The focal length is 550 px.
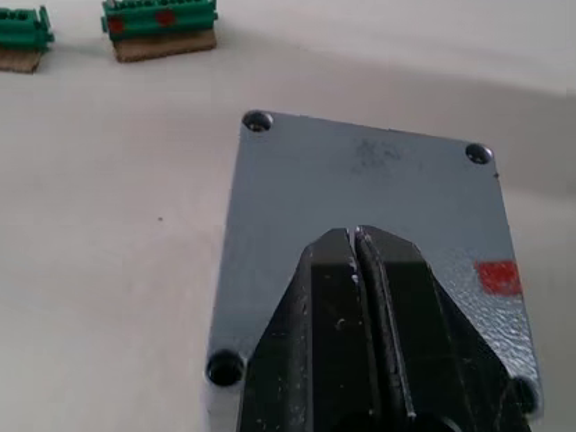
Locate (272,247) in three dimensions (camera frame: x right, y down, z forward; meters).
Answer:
(-0.003, 0.007, 0.126)

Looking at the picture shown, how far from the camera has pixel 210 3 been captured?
0.23 metres

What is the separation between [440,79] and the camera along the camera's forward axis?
253mm

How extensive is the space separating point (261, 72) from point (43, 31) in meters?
0.09

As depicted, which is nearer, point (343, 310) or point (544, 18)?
point (343, 310)

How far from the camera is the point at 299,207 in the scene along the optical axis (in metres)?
0.13

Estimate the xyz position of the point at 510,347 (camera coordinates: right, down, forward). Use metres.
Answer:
(0.047, 0.028, 0.114)

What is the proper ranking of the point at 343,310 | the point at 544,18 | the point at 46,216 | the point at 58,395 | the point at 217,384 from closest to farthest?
the point at 343,310, the point at 217,384, the point at 58,395, the point at 46,216, the point at 544,18

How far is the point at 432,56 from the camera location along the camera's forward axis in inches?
10.29

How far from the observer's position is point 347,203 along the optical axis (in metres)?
0.13

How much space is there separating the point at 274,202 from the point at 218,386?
0.162 ft

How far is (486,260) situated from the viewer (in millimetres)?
128

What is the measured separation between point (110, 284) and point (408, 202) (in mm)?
100

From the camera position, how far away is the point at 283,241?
5.03 inches

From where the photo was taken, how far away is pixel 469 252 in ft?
0.42

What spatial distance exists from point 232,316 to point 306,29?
18.4cm
